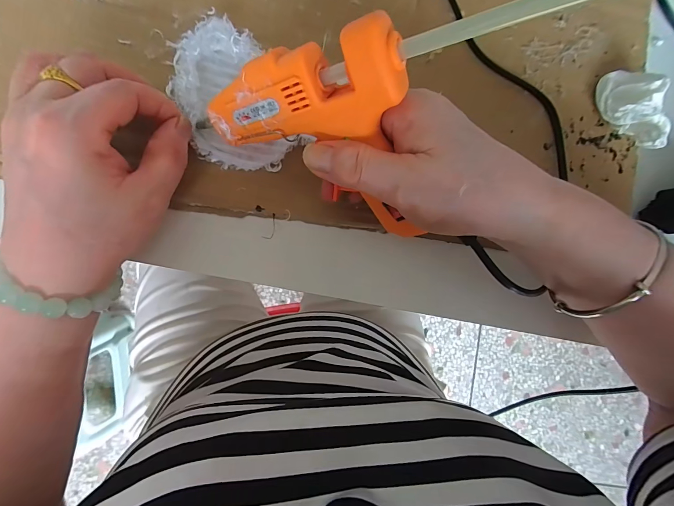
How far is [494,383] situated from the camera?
1.080 m

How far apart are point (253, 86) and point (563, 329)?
24.6cm

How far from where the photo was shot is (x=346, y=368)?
0.270m

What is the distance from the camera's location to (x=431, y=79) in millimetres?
243

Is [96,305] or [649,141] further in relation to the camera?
[649,141]

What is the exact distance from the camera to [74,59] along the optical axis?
16.7cm

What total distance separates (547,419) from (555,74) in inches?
46.90

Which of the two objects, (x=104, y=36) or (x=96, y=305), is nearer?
(x=96, y=305)

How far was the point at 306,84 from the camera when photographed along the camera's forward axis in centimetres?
15.5

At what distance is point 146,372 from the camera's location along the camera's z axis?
38.6 cm

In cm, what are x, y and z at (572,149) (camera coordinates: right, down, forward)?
(18.0, -8.0, 25.7)

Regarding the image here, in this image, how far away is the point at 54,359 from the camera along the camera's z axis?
7.04 inches

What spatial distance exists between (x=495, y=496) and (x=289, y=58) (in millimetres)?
227

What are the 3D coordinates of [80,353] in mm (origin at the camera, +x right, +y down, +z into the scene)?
(-143, 56, 192)

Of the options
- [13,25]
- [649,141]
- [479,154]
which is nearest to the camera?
[479,154]

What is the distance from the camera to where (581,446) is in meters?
1.100

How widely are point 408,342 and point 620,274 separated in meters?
0.291

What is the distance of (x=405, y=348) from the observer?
36.1 centimetres

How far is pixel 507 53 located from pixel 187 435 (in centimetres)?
32.1

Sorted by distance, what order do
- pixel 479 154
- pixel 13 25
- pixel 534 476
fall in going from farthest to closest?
pixel 13 25, pixel 534 476, pixel 479 154

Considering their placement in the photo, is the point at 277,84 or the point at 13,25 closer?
the point at 277,84

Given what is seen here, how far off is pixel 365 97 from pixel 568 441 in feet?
4.533

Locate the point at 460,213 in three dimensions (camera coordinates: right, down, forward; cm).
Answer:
(5.7, -1.8, 15.5)
